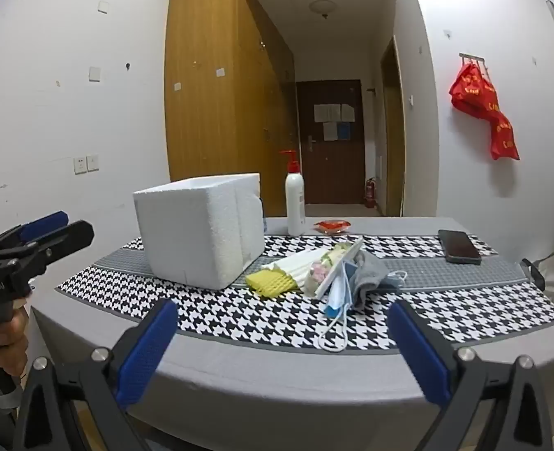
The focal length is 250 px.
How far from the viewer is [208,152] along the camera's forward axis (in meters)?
1.658

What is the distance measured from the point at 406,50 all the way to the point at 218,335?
2187mm

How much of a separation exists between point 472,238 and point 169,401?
0.669m

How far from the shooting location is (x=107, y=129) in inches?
45.22

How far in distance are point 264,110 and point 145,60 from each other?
1.173m

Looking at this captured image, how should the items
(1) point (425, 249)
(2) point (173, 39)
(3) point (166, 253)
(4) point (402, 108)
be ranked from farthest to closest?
(4) point (402, 108), (2) point (173, 39), (1) point (425, 249), (3) point (166, 253)

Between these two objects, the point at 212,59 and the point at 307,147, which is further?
the point at 307,147

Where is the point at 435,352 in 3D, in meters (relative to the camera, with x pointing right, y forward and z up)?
(0.053, 0.064, -0.042)

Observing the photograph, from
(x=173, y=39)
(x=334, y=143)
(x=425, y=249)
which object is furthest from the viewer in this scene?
(x=334, y=143)

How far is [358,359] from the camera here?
0.225 m

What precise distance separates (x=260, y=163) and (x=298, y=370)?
1.997 meters

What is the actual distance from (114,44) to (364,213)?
3451 millimetres

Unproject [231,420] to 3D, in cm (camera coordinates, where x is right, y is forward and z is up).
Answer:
(-4.9, 20.3, -20.3)

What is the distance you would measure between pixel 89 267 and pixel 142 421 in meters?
0.391

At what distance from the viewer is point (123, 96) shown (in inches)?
47.98

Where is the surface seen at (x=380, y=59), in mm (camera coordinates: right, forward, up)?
(1226, 2356, 1991)

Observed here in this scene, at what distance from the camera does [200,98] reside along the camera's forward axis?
1.549m

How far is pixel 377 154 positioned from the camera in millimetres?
3410

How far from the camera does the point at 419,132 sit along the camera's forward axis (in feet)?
5.020

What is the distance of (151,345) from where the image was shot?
0.077 metres

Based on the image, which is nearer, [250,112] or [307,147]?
[250,112]

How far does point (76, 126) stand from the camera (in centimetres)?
92.6
